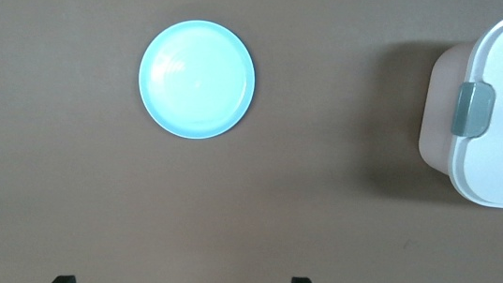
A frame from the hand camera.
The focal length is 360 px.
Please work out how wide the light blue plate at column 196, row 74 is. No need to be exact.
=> About 0.18 metres
